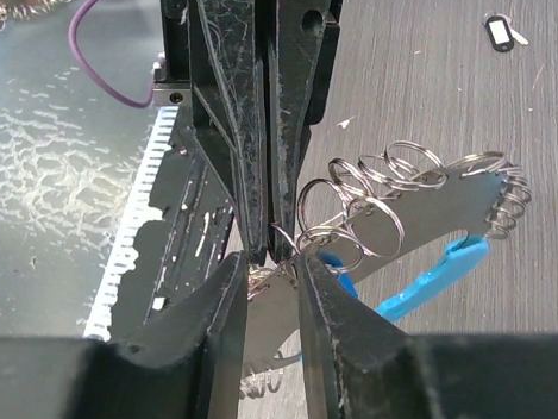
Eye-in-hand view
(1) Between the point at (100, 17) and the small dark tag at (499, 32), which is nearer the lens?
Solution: small dark tag at (499, 32)
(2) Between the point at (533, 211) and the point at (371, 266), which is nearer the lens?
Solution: point at (371, 266)
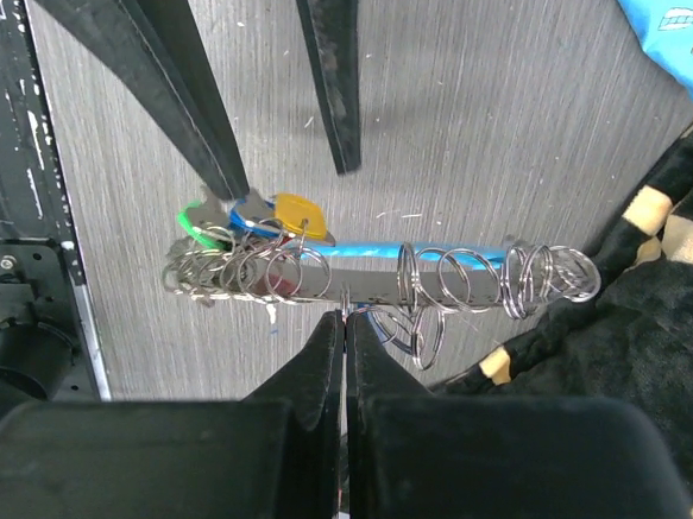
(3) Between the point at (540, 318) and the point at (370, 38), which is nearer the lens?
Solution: point at (370, 38)
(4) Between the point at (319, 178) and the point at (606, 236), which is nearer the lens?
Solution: point at (319, 178)
